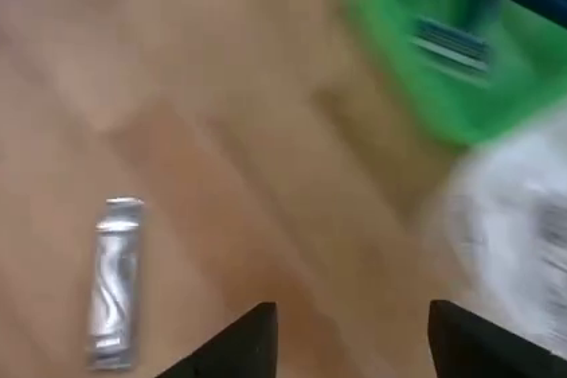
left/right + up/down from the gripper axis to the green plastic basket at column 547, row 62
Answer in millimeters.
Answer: Shift 103 mm to the right and 64 mm up.
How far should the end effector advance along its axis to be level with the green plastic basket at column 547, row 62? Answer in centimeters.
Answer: About 13.6 cm.
